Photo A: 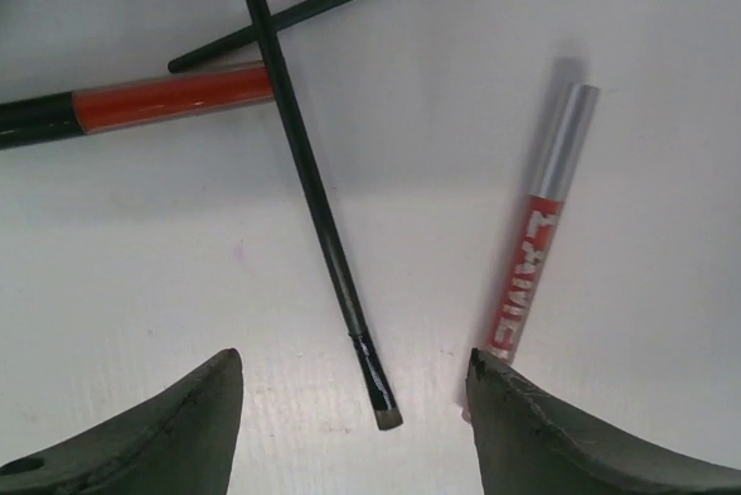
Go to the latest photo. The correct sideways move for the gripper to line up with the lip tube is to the left.
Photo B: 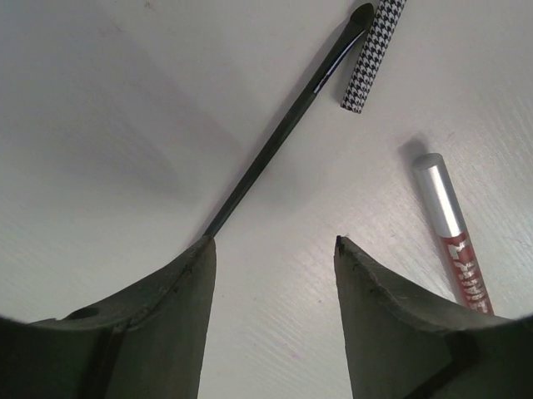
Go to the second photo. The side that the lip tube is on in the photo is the right.
